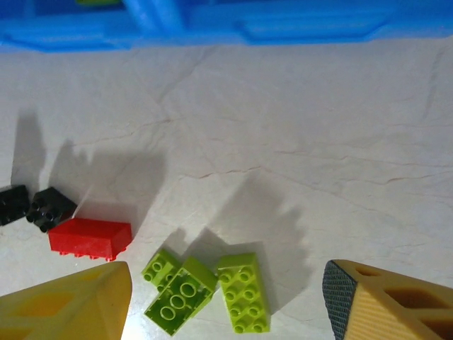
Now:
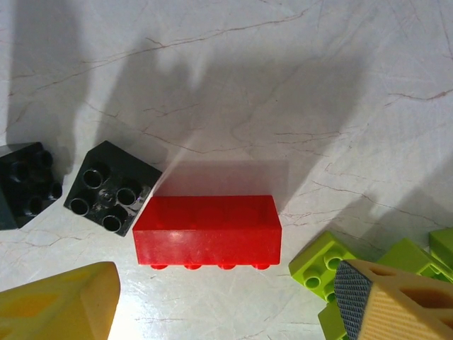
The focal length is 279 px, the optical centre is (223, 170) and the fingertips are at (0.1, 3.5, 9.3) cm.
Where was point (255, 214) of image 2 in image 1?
[113, 230]
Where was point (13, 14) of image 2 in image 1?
[16, 128]
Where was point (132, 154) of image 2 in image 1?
[63, 194]
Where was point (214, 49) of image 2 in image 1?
[96, 147]
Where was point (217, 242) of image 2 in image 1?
[92, 243]
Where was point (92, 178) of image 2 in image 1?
[35, 205]
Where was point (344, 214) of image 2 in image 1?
[170, 239]
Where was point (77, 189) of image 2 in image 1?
[30, 210]
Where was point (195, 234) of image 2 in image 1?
[82, 238]
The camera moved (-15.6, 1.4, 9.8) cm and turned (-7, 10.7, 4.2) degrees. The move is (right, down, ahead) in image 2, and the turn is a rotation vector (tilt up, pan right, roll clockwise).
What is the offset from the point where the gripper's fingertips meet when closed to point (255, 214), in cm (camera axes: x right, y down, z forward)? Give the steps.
In image 1: (113, 230)
Lens distortion: small
Corrected for the turn = (113, 230) rotated by (7, -10.7, -4.2) degrees = (54, 209)
Parallax in x = 54 − 255 = -201 px
Pixels from centre = 54 − 223 = -169 px
Depth = (focal length × move right − pixels from centre × move ahead) / parallax = (279 × (-15.6) − (-169) × 9.8) / (-201) = (-4352.4 − (-1656.2)) / (-201) = -2696.2 / (-201) = 13.4 cm
Right of the camera = (x − centre x) × depth / focal length = (255 − 223) × 13.4 / 279 = 1.5 cm
Down from the camera = (y − centre y) × depth / focal length = (214 − 170) × 13.4 / 279 = 2.1 cm
From the fingertips = (right, down, depth) − fingertips = (1.5, 2.1, 13.4) − (0.1, 3.5, 9.3) = (1.4, -1.4, 4.1) cm
Between the fingers? no
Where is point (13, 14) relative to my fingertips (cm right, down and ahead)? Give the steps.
In image 1: (16, 128)
Lens distortion: small
Corrected for the turn = (16, 128) rotated by (7, -10.7, -4.2) degrees = (-91, 102)
Parallax in x = -91 − 13 = -104 px
Pixels from centre = -91 − 223 = -314 px
Depth = (focal length × move right − pixels from centre × move ahead) / parallax = (279 × (-15.6) − (-314) × 9.8) / (-104) = (-4352.4 − (-3077.2)) / (-104) = -1275.2 / (-104) = 12.3 cm
Right of the camera = (x − centre x) × depth / focal length = (13 − 223) × 12.3 / 279 = -9.3 cm
Down from the camera = (y − centre y) × depth / focal length = (14 − 170) × 12.3 / 279 = -6.9 cm
From the fingertips = (right, down, depth) − fingertips = (-9.3, -6.9, 12.3) − (0.1, 3.5, 9.3) = (-9.4, -10.4, 3.0) cm
Between the fingers? no
